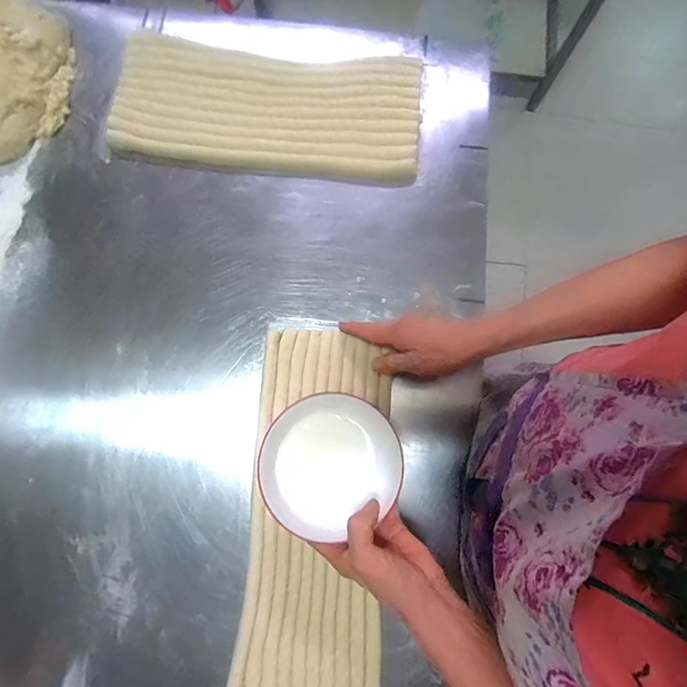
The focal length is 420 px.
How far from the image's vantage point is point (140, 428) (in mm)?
519

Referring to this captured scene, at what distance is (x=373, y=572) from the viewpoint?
344mm

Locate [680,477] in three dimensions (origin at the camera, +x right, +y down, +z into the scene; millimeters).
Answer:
(149, 59, 186)

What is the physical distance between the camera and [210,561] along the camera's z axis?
0.493m

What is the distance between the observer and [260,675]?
18.00 inches

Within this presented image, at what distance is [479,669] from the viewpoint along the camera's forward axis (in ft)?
1.059

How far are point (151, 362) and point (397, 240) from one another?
36.6cm

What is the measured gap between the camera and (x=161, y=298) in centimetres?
56.3

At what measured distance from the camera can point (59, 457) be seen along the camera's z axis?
0.508 meters

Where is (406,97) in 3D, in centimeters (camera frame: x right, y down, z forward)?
(9.0, -35.0, 59.8)

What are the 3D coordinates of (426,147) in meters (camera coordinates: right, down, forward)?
(0.117, -0.275, 0.589)

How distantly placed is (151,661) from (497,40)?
6.680ft

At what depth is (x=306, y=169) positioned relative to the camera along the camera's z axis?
59.3cm

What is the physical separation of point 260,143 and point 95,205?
24.5 centimetres

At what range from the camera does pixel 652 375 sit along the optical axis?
0.216 m

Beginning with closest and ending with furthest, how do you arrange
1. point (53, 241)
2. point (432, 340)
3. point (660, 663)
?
point (660, 663), point (432, 340), point (53, 241)

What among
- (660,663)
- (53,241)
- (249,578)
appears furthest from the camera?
(53,241)

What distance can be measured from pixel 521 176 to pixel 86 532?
2.114 m

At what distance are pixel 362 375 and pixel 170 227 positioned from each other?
1.097ft

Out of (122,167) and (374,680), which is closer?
(374,680)

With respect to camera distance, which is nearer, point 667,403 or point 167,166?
point 667,403

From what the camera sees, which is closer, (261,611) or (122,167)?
(261,611)

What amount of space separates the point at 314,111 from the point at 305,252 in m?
0.206
